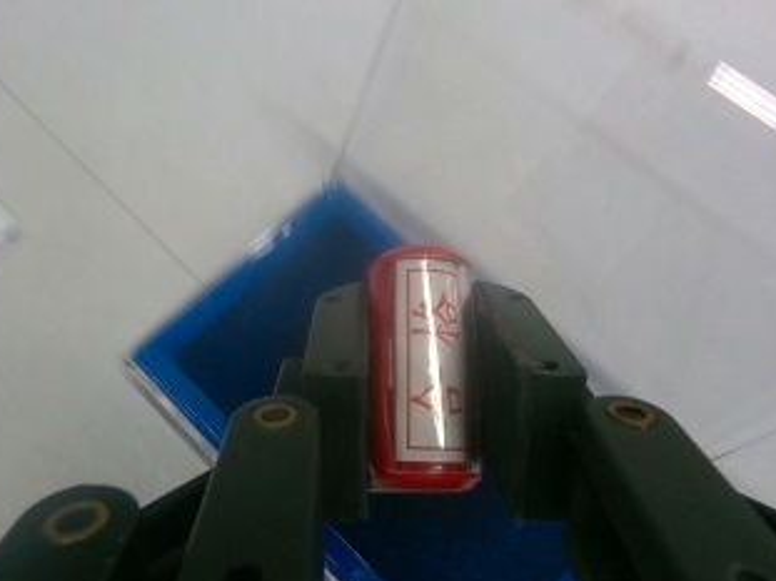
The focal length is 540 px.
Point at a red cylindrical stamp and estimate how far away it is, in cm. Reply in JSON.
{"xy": [420, 390], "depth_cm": 8.7}
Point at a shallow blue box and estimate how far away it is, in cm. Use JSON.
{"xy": [440, 544], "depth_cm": 14.2}
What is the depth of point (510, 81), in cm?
21.6
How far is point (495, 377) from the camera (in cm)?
8.3
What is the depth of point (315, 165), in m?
0.197
